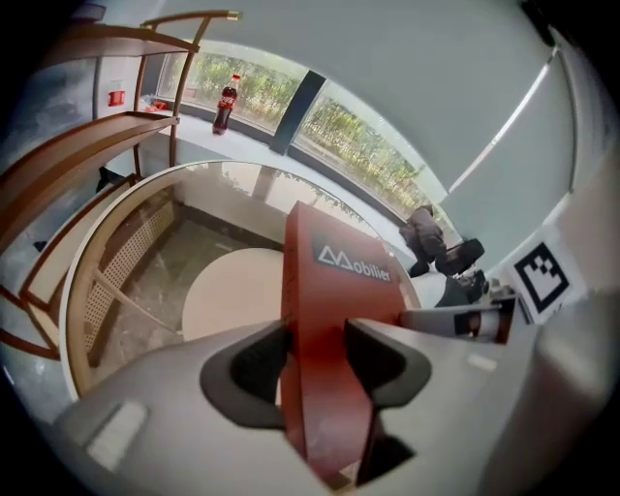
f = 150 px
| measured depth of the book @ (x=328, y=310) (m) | 0.107 |
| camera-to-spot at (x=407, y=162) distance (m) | 0.679 |
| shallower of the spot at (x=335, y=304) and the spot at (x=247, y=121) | spot at (x=335, y=304) |
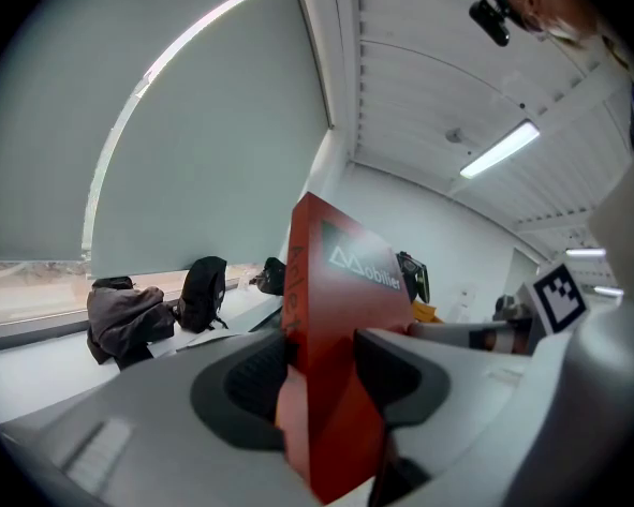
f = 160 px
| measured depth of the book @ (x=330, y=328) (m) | 0.112 |
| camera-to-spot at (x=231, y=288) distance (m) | 1.338 |
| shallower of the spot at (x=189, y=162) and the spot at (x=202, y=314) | spot at (x=189, y=162) |
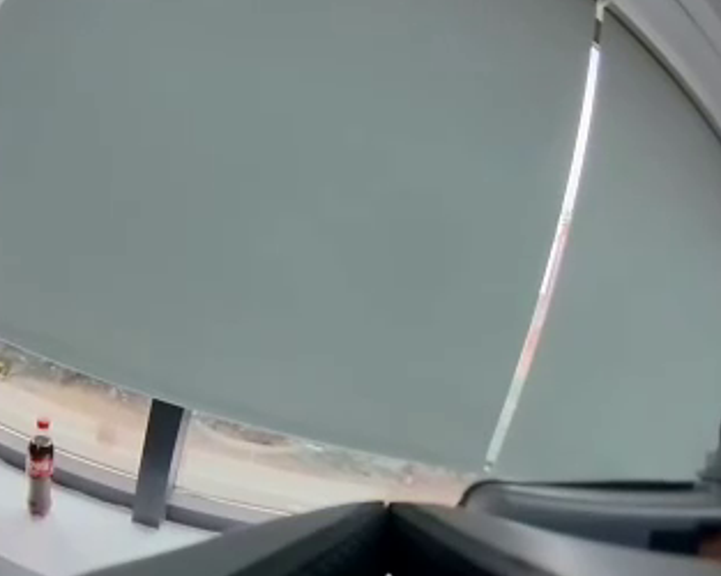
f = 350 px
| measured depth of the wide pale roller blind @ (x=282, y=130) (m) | 0.745 |
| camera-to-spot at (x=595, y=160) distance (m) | 0.961 |
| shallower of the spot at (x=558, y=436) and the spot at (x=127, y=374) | spot at (x=127, y=374) |
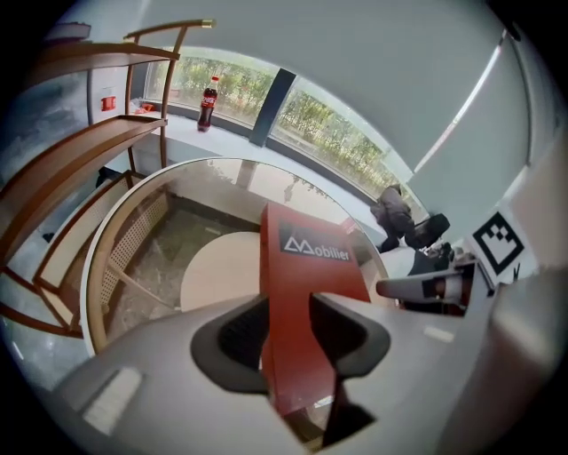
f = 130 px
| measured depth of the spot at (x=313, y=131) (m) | 0.654 |
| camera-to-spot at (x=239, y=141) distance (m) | 0.552 |
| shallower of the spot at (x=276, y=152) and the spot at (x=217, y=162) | spot at (x=217, y=162) |
